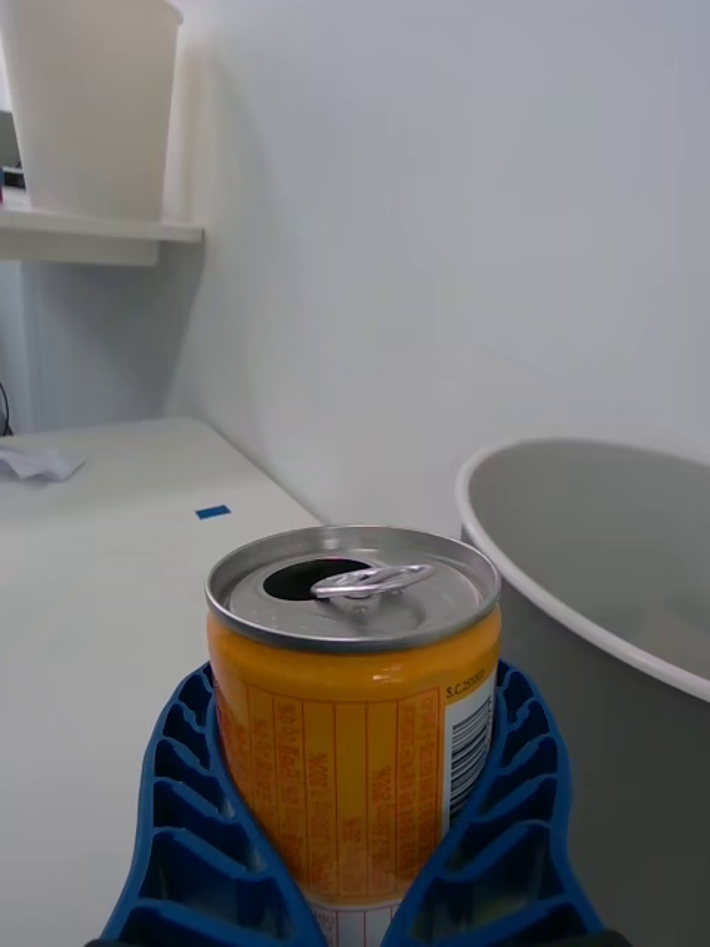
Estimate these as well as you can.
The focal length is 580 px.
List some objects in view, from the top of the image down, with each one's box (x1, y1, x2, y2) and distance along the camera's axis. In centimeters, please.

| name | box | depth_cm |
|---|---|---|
| white plastic bucket | [0, 0, 182, 220] | 70.5 |
| white shelf | [0, 206, 204, 266] | 76.0 |
| white plastic bucket | [457, 439, 710, 947] | 33.6 |
| crumpled white paper | [0, 445, 86, 482] | 70.1 |
| blue tape piece | [197, 505, 232, 521] | 65.3 |

